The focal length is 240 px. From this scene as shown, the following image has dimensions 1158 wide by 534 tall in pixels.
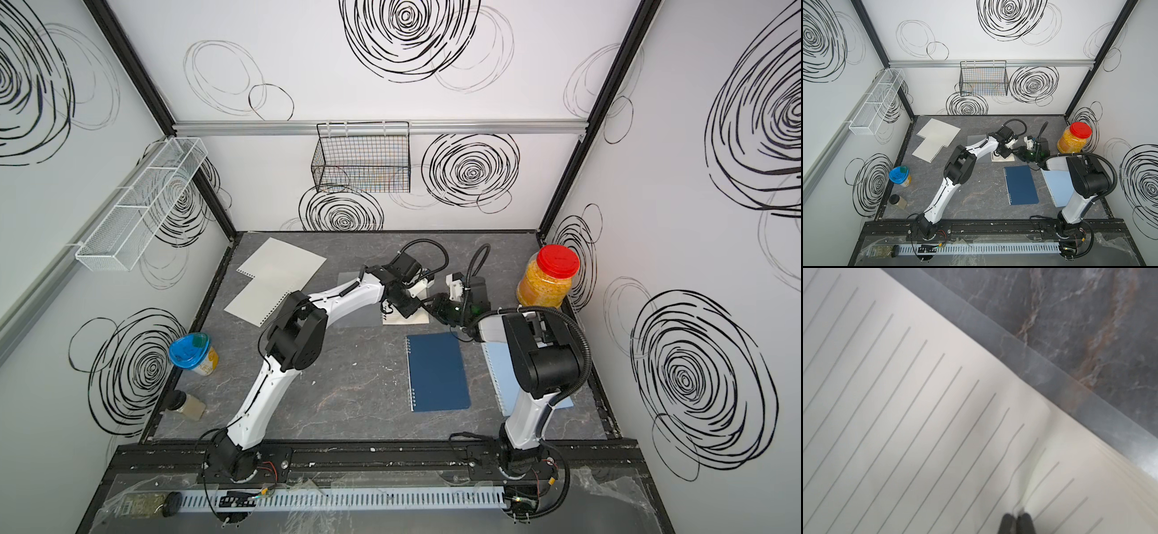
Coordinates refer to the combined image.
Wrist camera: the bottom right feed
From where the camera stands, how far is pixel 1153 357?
90mm

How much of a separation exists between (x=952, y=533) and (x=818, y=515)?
0.177 ft

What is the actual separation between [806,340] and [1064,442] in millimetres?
110

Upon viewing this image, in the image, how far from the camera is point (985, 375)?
98mm

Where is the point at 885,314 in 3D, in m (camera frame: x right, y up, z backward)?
(-0.037, 0.033, -0.103)

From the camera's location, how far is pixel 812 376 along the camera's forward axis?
108 mm

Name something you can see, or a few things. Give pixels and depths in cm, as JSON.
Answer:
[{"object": "top lined page", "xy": [860, 410], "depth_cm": 10.6}]

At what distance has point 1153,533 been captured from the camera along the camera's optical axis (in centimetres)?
9.3

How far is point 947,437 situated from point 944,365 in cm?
2.7

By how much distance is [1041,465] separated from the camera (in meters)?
0.10

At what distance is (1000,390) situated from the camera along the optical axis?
0.10 metres

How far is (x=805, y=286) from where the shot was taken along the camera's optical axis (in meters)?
0.11

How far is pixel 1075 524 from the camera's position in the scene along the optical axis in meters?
0.10

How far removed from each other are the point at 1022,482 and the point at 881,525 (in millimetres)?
59

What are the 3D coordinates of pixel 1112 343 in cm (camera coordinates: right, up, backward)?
(5.4, 2.2, -9.2)
